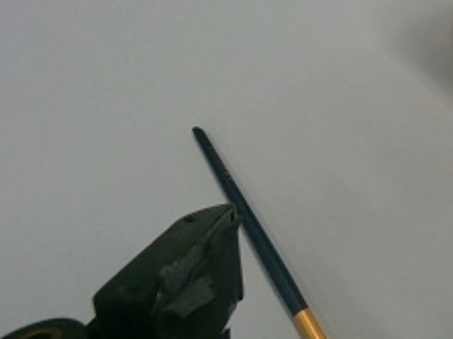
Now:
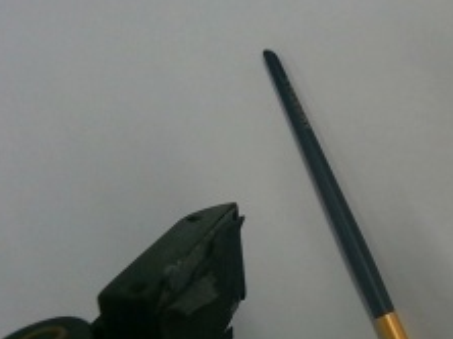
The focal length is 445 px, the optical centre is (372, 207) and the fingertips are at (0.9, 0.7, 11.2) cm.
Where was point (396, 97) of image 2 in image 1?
[302, 153]
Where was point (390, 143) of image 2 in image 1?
[300, 188]
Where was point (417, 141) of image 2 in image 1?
[321, 184]
